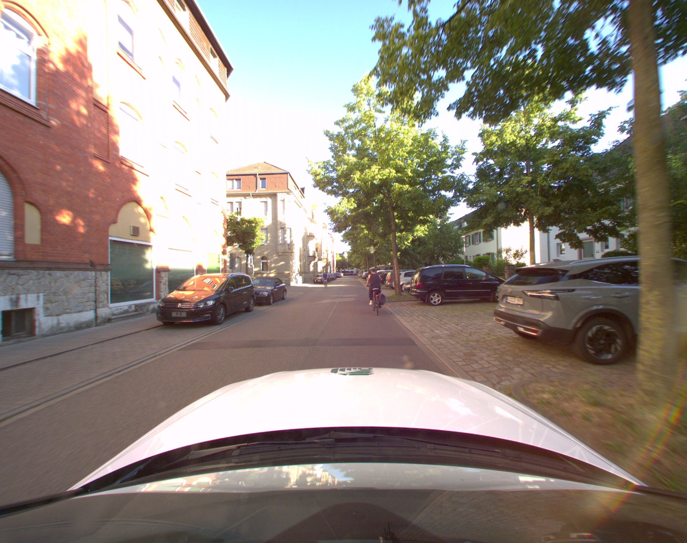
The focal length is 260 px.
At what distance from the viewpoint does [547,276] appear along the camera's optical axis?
14.1 feet

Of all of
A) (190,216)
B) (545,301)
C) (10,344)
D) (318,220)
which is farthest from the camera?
(318,220)

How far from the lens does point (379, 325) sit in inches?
297

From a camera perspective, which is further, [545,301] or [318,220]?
[318,220]

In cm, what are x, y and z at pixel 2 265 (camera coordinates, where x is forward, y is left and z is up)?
(563, 758, 9)

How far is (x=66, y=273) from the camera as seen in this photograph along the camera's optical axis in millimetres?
6907

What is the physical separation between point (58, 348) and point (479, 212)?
1497 cm

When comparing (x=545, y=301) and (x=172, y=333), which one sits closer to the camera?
(x=545, y=301)

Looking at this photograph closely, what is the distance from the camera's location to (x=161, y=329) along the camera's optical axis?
7455 millimetres

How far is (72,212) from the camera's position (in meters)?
7.12

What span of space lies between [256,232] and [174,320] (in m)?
15.4

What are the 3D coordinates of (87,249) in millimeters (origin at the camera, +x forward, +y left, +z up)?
(7514, 7630, 576)

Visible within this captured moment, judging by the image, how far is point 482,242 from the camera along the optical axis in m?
31.5

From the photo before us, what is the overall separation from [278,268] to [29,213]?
27.0 m

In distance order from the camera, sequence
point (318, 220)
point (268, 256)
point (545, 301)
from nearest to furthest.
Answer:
point (545, 301) < point (268, 256) < point (318, 220)

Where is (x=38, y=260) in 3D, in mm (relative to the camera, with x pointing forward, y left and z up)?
(6301, 7609, 238)

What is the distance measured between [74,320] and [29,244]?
7.13ft

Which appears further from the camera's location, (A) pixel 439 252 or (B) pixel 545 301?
(A) pixel 439 252

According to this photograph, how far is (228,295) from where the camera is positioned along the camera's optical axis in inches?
346

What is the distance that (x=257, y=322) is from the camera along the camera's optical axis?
8.45m

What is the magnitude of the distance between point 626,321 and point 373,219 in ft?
45.3

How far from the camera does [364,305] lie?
12396 millimetres

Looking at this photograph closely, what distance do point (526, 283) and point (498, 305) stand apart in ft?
3.17
